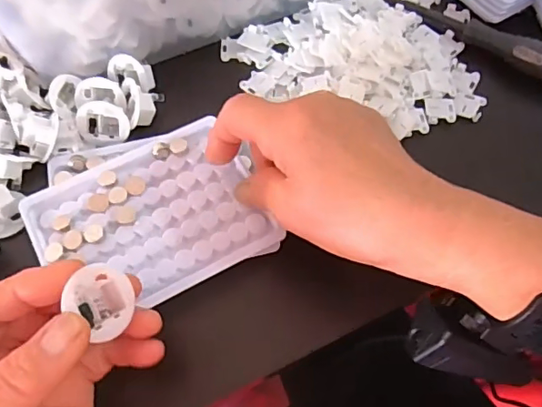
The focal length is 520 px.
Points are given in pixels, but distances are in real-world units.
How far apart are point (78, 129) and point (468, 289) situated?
252mm

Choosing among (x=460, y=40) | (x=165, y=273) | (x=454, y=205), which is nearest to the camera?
(x=454, y=205)

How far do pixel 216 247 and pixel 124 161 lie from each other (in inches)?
3.24

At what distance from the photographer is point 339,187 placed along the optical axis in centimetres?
23.1

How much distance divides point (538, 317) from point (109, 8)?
292 mm

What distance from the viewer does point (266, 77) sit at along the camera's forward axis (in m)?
0.36

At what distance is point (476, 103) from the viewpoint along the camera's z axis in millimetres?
355

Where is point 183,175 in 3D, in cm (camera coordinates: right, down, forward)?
(-5.4, -1.7, 32.0)

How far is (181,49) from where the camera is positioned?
1.248ft

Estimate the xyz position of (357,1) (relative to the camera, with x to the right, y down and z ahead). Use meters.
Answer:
(0.067, -0.156, 0.399)

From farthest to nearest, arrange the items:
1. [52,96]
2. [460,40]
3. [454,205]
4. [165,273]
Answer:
[460,40], [52,96], [165,273], [454,205]

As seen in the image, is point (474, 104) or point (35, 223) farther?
point (474, 104)

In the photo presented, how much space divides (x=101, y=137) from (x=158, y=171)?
2.16 inches

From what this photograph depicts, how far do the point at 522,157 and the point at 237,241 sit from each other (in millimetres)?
203

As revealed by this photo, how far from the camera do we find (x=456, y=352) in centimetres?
27.0

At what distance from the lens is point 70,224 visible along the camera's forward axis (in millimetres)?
301

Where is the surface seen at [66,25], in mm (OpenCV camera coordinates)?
(-132, -115, 338)

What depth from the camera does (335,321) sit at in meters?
0.30

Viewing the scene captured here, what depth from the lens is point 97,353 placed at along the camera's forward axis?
0.26 m

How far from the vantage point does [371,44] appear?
1.168 ft

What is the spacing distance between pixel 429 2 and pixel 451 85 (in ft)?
0.28

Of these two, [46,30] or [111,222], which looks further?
[46,30]

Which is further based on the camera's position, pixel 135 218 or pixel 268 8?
pixel 268 8
